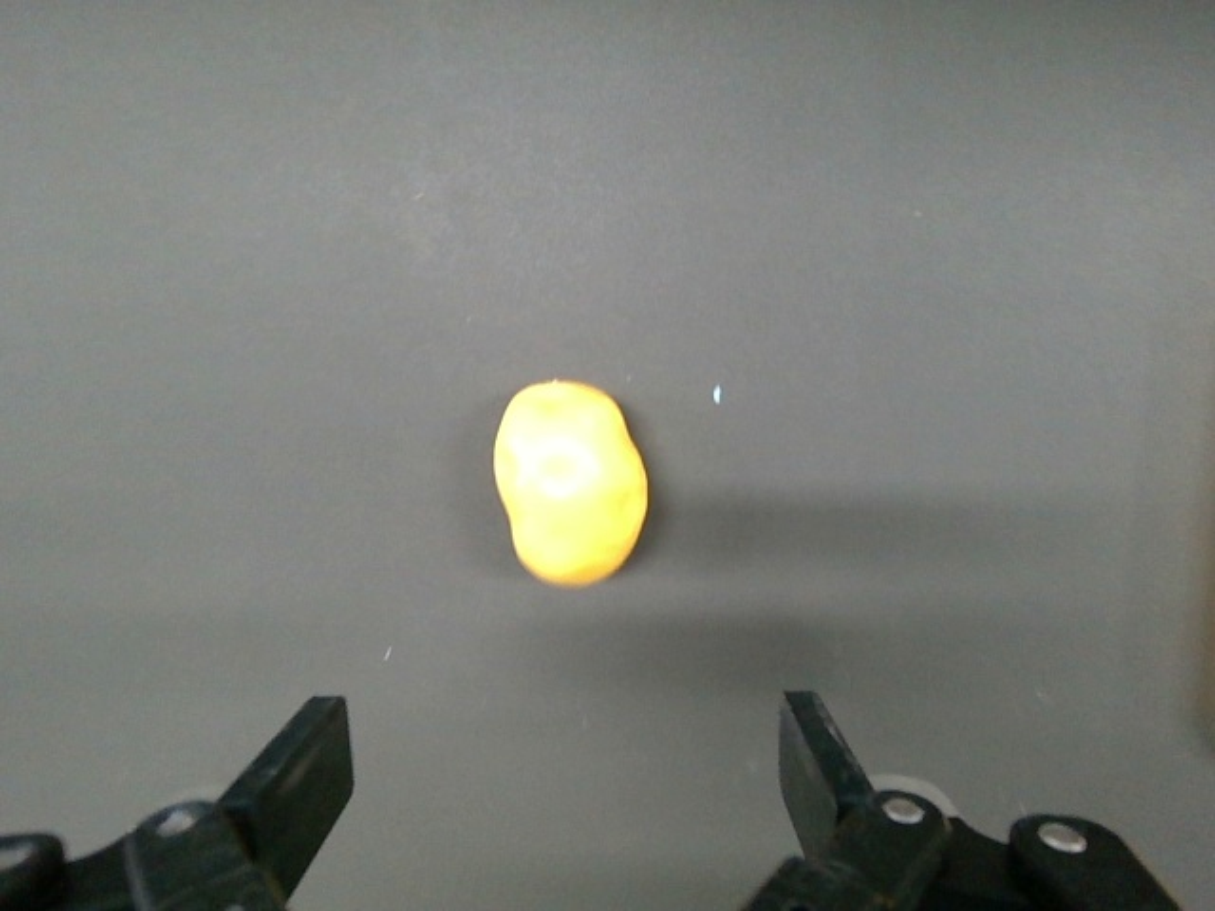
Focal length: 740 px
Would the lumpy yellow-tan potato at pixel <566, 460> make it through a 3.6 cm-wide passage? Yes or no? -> No
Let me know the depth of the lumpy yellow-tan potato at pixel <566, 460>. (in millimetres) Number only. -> 320
